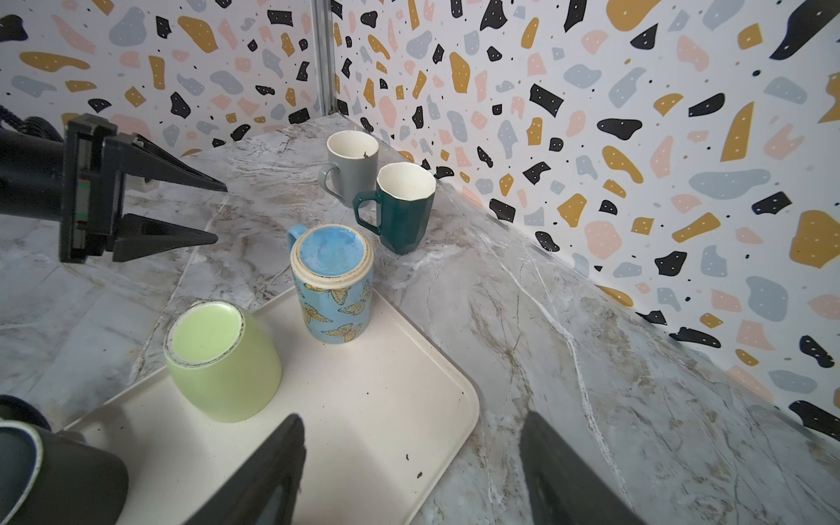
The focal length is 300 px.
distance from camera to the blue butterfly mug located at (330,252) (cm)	30.2
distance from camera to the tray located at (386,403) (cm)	32.6
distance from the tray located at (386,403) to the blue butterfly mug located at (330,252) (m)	0.166
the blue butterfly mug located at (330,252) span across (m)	0.077
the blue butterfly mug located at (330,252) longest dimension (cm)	13.2
